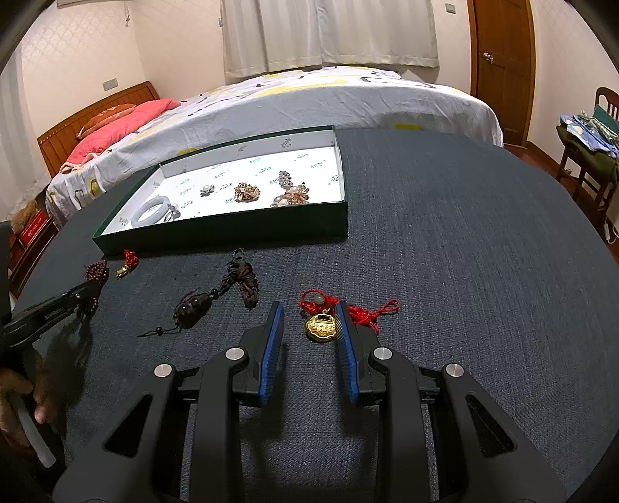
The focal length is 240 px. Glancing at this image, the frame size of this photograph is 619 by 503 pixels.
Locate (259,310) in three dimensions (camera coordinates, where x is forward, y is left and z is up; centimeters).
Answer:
(16.3, 3.5, -4.3)

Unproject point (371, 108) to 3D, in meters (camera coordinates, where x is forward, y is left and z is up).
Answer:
(0.453, -0.138, 0.316)

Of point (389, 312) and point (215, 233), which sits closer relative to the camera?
point (389, 312)

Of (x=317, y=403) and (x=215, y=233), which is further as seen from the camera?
(x=215, y=233)

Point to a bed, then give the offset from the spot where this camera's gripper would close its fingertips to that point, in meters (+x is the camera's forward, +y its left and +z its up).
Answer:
[310,100], offset (0.336, 0.000, 0.373)

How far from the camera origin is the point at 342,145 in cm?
37.2

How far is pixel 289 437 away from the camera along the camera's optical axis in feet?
0.33

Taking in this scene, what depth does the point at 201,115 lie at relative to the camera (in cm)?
51.6

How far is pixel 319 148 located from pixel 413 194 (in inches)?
6.67

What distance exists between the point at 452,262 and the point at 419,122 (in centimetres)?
43.9

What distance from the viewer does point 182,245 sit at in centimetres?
21.9

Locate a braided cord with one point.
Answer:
(247, 283)

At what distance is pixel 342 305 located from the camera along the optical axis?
11.8cm

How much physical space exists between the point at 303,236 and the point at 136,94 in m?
2.35

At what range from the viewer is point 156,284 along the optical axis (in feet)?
0.64

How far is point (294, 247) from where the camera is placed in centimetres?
20.3

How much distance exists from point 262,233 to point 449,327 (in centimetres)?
16.4

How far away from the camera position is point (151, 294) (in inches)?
7.30

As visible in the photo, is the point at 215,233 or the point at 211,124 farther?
the point at 211,124

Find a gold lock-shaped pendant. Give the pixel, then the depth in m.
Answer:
[321,328], 0.139 m
